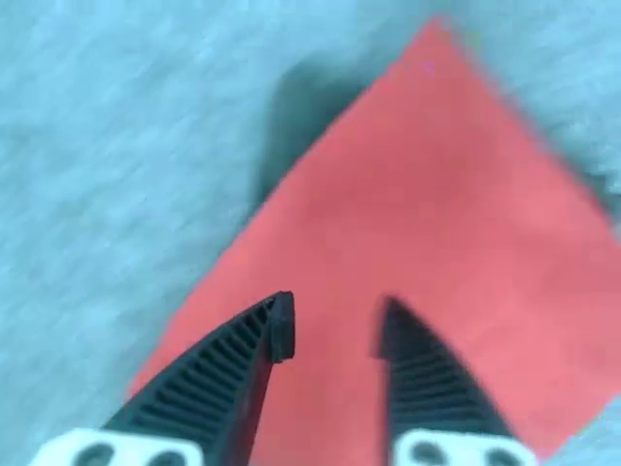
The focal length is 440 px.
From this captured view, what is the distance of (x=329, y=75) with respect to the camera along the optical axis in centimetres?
18.2

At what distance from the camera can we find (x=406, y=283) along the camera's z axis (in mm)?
192

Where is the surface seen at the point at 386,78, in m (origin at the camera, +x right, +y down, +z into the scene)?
(0.028, -0.065, 0.183)

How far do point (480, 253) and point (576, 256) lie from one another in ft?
0.129

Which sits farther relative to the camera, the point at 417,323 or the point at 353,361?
the point at 353,361

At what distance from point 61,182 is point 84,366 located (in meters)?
0.076

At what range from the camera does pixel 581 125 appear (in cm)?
20.6

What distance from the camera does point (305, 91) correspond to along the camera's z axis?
0.596 ft

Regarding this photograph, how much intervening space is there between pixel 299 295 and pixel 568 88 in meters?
0.155

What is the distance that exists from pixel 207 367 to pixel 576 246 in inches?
6.44

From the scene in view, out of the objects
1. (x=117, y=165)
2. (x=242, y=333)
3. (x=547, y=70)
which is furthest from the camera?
(x=547, y=70)

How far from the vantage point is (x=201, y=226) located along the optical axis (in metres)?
0.184

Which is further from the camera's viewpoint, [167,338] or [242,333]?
[167,338]

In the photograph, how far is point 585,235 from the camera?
0.187 m

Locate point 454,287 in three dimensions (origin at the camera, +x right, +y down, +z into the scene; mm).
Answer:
(59, 24, 192)

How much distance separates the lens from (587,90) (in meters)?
0.203

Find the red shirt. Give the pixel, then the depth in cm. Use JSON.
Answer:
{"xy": [418, 222], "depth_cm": 19.0}

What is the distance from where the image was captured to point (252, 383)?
0.098 metres
